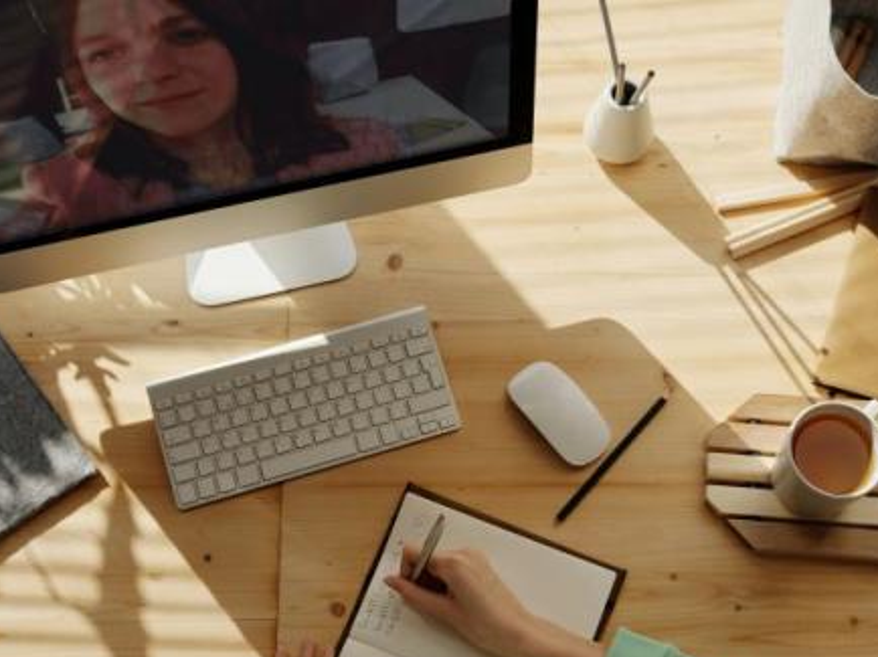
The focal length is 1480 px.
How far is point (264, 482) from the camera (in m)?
1.400
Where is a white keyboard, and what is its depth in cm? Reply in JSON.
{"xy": [304, 409], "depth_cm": 142.1}
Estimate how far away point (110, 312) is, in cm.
148.4
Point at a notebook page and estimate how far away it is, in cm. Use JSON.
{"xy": [516, 571], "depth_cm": 136.5}
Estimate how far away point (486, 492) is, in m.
1.399
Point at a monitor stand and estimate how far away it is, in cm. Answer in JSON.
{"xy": [270, 265], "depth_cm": 149.3}
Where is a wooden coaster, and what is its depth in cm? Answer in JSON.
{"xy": [818, 536], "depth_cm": 136.4}
